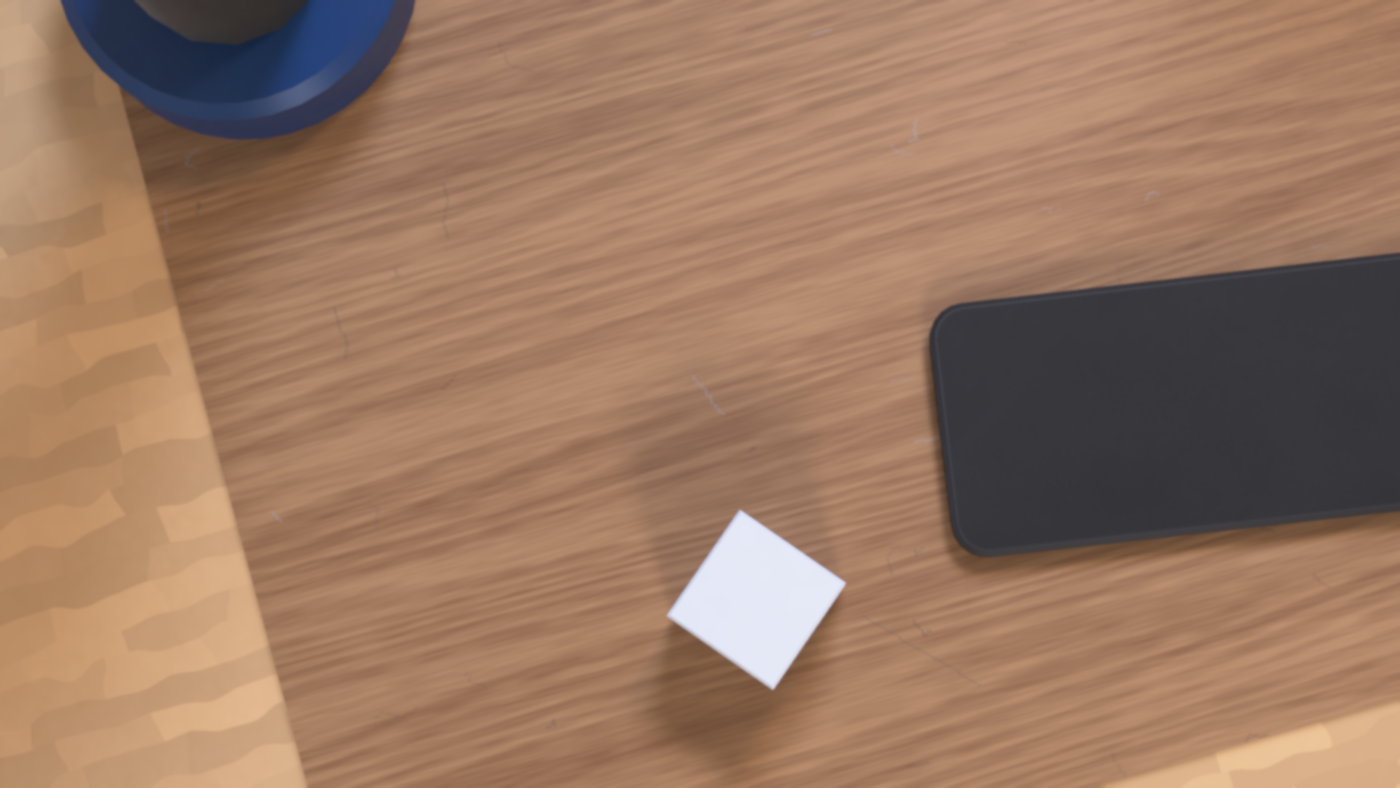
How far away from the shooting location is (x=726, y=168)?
2.526ft

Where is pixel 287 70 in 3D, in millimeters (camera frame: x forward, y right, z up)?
(742, -112, 87)

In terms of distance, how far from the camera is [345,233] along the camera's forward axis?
0.773 metres

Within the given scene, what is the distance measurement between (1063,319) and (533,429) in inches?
5.90

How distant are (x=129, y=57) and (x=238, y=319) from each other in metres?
0.079

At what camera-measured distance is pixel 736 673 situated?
75.7cm

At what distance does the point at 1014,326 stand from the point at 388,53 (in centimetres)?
19.0

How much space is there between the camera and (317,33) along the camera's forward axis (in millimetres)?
742

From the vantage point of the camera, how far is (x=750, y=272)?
0.767 m

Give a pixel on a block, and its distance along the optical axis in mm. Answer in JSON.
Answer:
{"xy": [756, 599], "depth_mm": 724}

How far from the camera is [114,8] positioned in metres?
0.745

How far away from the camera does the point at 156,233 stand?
0.776 metres

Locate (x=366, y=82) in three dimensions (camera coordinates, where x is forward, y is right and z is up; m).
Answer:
(0.766, -0.093, 0.087)

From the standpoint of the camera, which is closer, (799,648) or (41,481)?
(799,648)

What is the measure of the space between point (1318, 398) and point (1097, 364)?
6.1 cm

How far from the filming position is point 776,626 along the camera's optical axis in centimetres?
72.3
